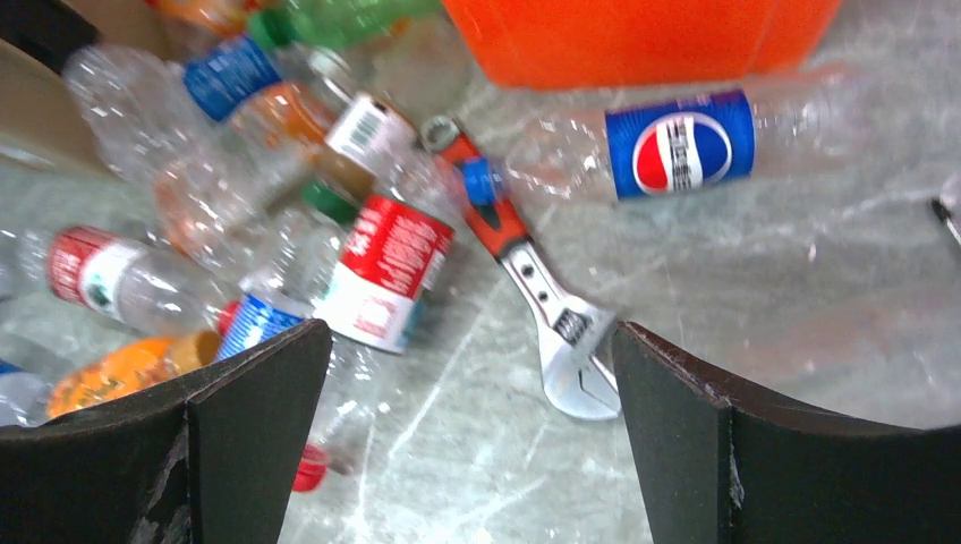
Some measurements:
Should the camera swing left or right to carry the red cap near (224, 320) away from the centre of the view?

Right

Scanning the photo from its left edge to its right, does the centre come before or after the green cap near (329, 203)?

After

